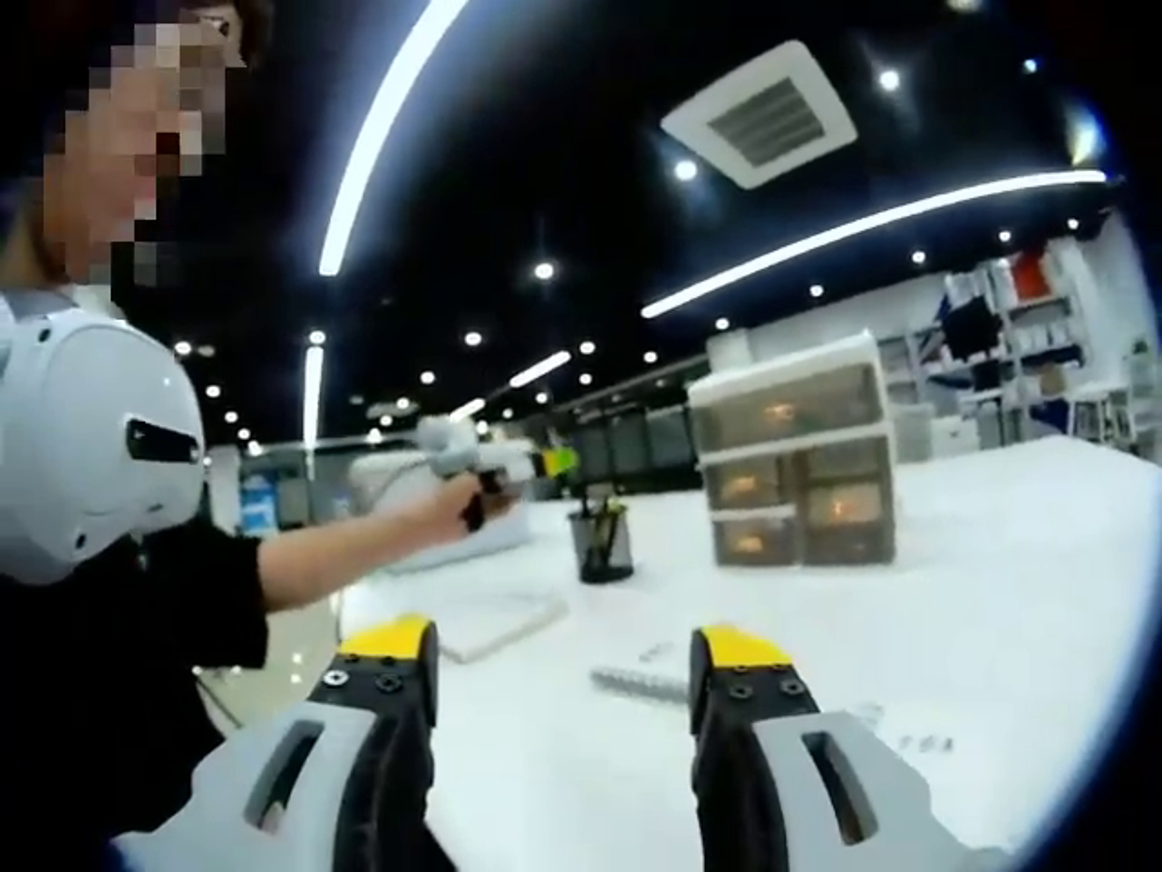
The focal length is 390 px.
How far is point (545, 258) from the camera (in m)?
3.169
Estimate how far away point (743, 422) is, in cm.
39.5
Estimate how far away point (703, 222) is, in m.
2.771
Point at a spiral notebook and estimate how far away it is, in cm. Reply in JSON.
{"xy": [640, 683], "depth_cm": 21.9}
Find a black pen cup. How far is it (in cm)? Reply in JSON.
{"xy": [601, 542], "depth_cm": 49.9}
